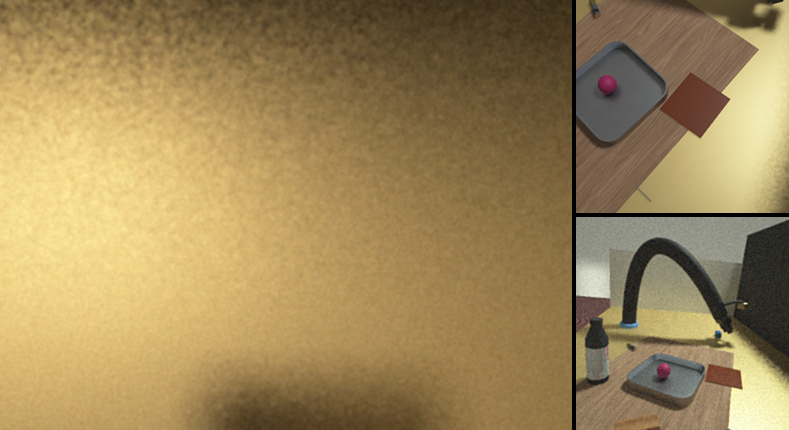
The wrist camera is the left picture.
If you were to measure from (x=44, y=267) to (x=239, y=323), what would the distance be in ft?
0.175

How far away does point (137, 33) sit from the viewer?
158mm

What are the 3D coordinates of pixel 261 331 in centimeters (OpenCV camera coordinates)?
(-0.7, 3.2, 15.8)

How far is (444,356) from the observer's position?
0.167m

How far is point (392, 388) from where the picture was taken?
0.535 ft

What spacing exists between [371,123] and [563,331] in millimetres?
85

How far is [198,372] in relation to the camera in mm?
154

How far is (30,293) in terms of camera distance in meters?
0.147

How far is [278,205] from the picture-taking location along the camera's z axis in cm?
16.1

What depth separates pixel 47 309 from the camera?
0.485 ft

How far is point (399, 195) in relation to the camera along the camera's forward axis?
168 mm

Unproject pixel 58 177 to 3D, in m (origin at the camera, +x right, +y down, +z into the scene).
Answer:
(-0.059, -0.010, 0.151)

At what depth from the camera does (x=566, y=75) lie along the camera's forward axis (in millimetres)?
180

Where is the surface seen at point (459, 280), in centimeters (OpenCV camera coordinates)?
(5.1, 1.9, 16.9)
